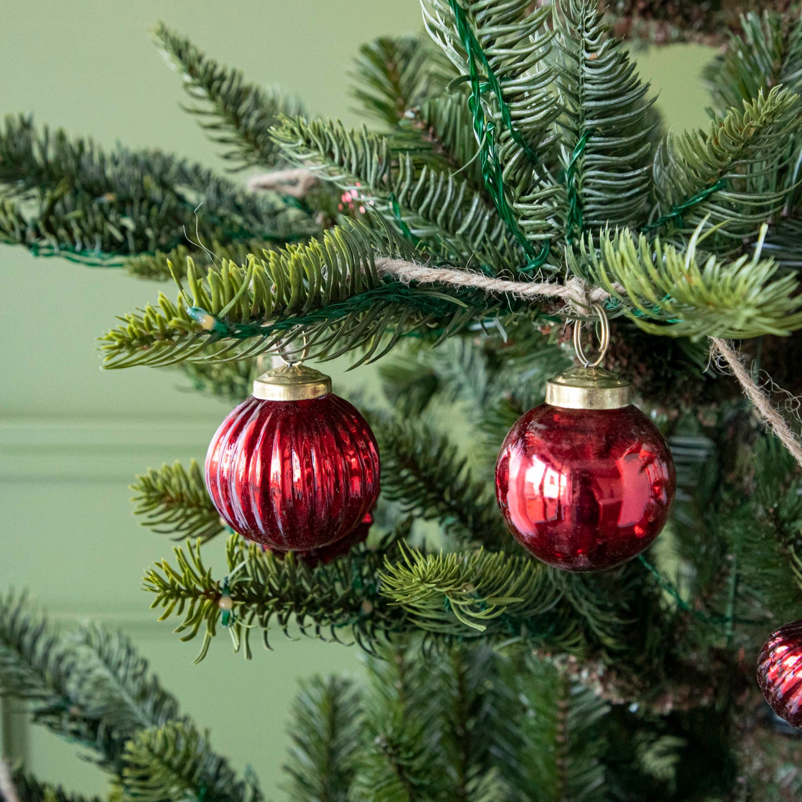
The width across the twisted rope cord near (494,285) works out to 0.004 m.
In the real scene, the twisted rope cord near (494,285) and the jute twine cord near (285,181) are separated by 0.162 m, point to point.
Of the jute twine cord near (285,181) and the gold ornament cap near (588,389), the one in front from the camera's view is the gold ornament cap.
